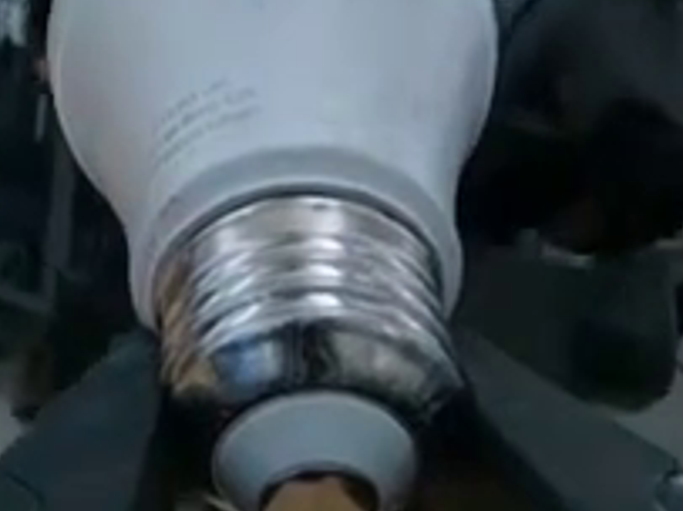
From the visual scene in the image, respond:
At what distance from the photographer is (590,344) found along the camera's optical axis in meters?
0.233

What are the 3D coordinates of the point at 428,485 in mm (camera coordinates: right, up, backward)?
(8, -21, -105)

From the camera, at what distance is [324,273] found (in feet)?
0.313

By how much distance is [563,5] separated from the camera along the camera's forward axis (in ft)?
0.858

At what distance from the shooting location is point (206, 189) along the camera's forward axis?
10.1 centimetres

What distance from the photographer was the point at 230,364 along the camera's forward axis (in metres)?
0.091

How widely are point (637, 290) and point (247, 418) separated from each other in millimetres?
165

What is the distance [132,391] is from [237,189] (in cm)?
2.2

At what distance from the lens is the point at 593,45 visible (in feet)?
0.847

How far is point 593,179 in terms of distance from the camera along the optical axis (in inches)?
10.75

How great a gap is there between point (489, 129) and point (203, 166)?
188mm

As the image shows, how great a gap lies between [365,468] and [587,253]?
0.207m

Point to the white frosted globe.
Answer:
[274,45]

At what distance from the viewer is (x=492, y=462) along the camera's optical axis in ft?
0.290

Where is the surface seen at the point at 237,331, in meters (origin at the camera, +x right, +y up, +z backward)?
(-0.009, -0.006, -0.092)
